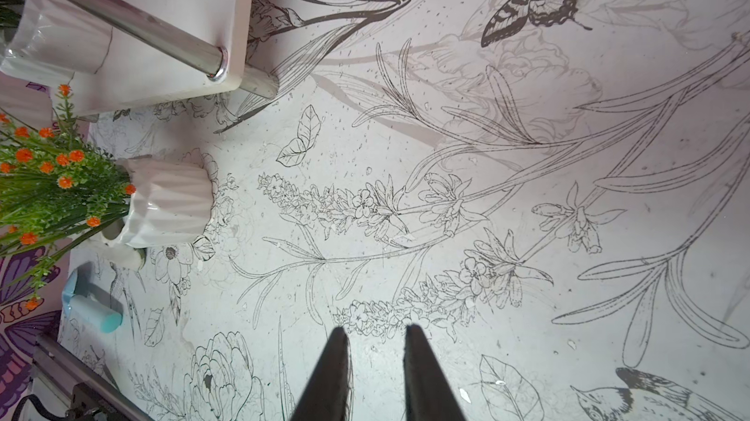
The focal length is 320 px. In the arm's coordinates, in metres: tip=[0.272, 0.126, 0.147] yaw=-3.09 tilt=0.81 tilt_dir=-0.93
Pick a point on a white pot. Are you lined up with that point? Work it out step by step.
White pot: at (172, 200)
Where the gripper would land, going straight down: (480, 282)
Offset right in the image ≈ -0.301 m
Offset up in the image ≈ 0.060 m
Image right, in the arm's axes = (cos(yaw), sin(yaw)) = (cos(-3.09), sin(-3.09)) = (-0.999, -0.052)
Image up, in the arm's axes = (-sin(yaw), cos(yaw)) = (0.052, -0.999)
Move = offset right × image right + offset up × image up = -0.301 × (-0.999, -0.052) + 0.060 × (0.052, -0.999) = (0.304, -0.044) m
Target = tip + move = (0.272, 0.126) + (0.304, -0.044) = (0.576, 0.082) m
Distance to move = √(0.304² + (-0.044)²) = 0.307 m
Lined up (within 0.02 m)? 0.307 ≥ 0.02, so no
